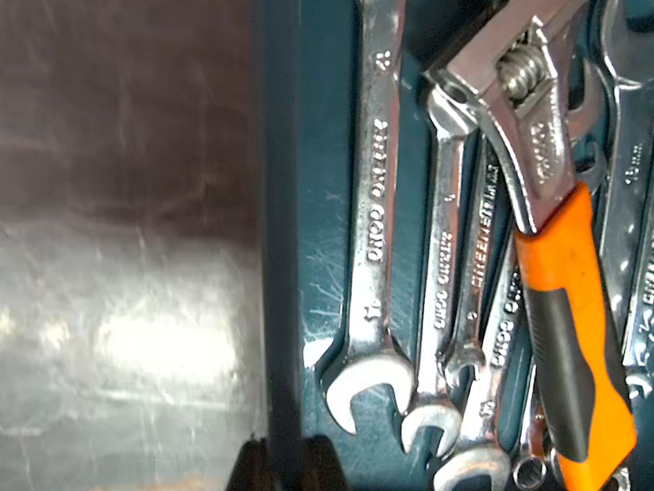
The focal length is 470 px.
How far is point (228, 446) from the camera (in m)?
0.157
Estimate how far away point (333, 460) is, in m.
0.086
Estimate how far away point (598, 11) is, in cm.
14.0
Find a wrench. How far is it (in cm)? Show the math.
Pixel: (432, 411)
Edges: (430, 426), (454, 101)
Span in the image = sqrt((454 - 430)**2 + (426 - 101)**2) = 326 px
Actual span ~ 10.2 cm
Distance = focal length * actual span / span in the image = 470 * 10.2 / 326 = 14.7 cm
